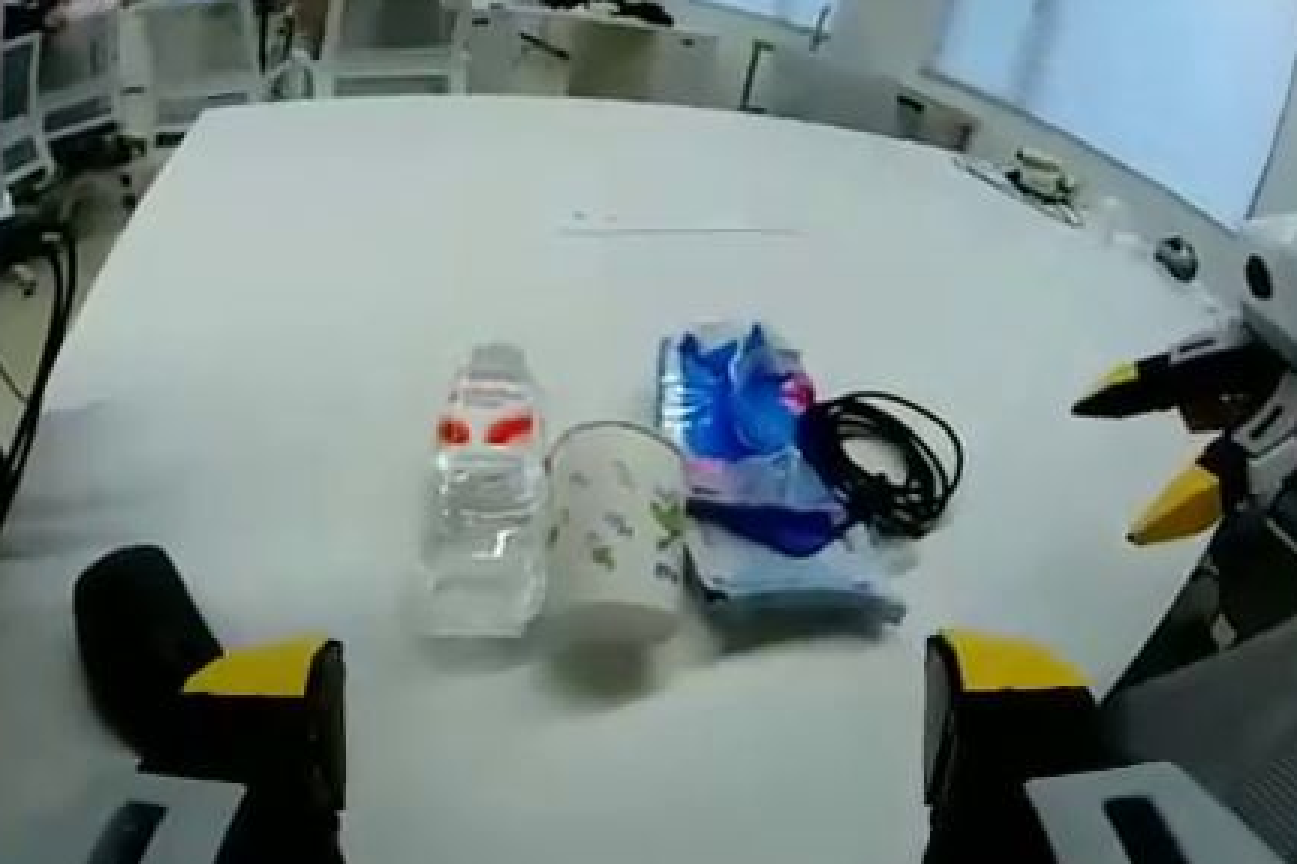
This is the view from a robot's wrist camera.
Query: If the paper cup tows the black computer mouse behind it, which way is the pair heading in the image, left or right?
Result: Right
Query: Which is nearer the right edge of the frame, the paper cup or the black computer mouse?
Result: The paper cup
